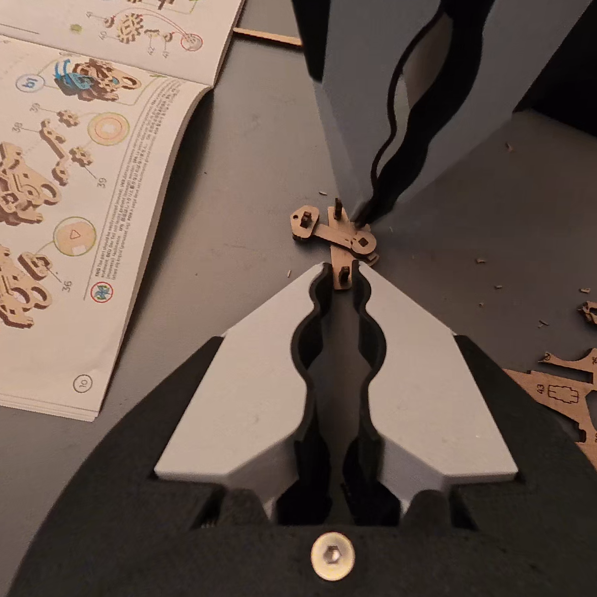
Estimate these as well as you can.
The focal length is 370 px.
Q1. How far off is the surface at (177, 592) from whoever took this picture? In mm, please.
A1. 49

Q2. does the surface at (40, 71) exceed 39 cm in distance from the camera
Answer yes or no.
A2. no

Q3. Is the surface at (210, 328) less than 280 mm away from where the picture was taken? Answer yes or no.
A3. yes

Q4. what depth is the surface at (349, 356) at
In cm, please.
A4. 14.5

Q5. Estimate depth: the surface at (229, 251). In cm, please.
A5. 15.8

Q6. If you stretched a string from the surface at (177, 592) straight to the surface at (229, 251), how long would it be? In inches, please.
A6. 4.9

